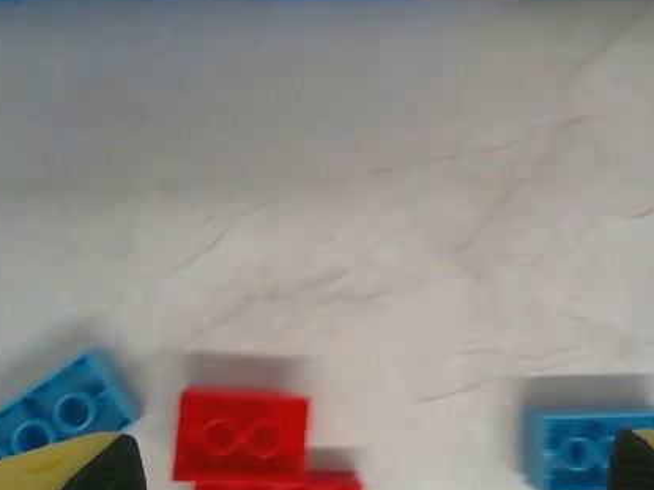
<question>The spot at pixel x=564, y=115 is how far from the camera? Roughly is fine.</question>
<answer>Roughly 276 mm</answer>
<question>i need the depth for the spot at pixel x=435, y=79
Roughly is fine.</question>
<answer>Roughly 271 mm</answer>
<question>Please tell me the depth of the spot at pixel x=483, y=347 as seen from the camera. Roughly is fine.</question>
<answer>Roughly 264 mm</answer>
<question>Please give distance of the spot at pixel x=558, y=389 from the spot at pixel x=483, y=347. Roughly is fine.</question>
<answer>Roughly 39 mm</answer>
<question>Give the depth of the spot at pixel x=558, y=389 relative to the camera. Roughly is fine.</question>
<answer>Roughly 266 mm</answer>
<question>Find the distance between the spot at pixel x=347, y=92 and the camera. Roughly is fine.</question>
<answer>Roughly 267 mm</answer>
<question>So how far away from us is the spot at pixel x=185, y=350 in this picture? Roughly is fine.</question>
<answer>Roughly 251 mm</answer>
<question>For this image, determine the depth of the spot at pixel x=519, y=134. Roughly is fine.</question>
<answer>Roughly 273 mm</answer>
